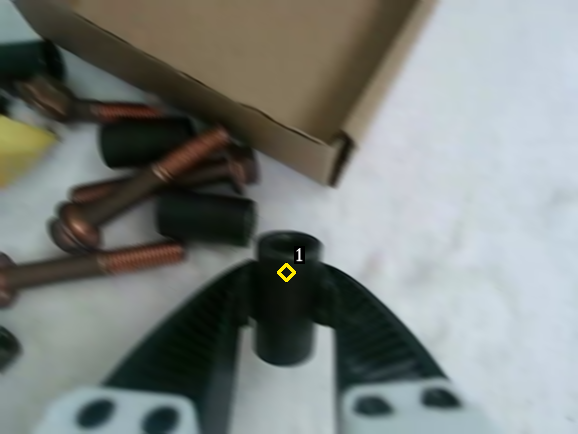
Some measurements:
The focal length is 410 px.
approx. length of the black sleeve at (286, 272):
4.2 cm
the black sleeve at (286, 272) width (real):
1.9 cm
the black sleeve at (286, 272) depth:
11.7 cm
